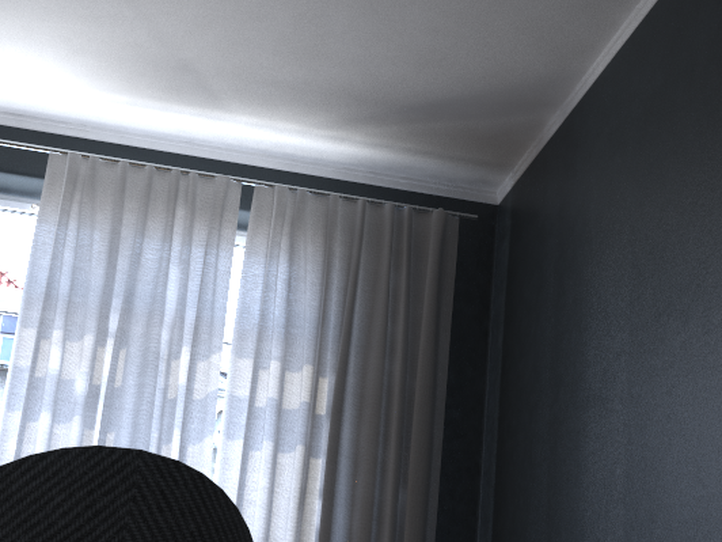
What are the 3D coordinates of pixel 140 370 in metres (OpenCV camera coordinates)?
(-0.91, 0.41, 4.93)

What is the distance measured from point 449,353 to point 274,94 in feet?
4.56

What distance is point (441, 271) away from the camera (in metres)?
5.36

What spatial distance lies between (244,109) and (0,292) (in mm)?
1360

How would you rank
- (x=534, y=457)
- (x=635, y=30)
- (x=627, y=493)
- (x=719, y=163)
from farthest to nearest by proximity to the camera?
(x=534, y=457), (x=635, y=30), (x=627, y=493), (x=719, y=163)

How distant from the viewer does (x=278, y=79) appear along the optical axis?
493 centimetres

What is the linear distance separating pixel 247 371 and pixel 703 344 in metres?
2.21

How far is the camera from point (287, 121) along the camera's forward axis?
207 inches

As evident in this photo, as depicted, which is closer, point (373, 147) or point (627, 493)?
point (627, 493)

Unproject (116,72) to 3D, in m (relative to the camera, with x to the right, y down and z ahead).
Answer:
(-1.00, -0.81, 4.98)

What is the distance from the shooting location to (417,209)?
5.44m

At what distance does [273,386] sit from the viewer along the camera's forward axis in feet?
16.5

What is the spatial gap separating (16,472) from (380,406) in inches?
148

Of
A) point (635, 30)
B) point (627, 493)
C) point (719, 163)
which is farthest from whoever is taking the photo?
point (635, 30)

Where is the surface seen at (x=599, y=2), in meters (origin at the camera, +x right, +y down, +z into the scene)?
(0.82, -0.92, 4.28)

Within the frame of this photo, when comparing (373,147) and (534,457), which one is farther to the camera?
(373,147)

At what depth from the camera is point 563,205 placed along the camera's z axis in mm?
4769

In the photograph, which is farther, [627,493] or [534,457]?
[534,457]

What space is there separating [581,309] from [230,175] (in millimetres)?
1887

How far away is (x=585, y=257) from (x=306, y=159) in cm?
164

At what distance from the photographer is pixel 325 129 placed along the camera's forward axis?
209 inches

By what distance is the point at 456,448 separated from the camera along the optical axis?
5288mm

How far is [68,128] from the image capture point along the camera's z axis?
17.8 feet
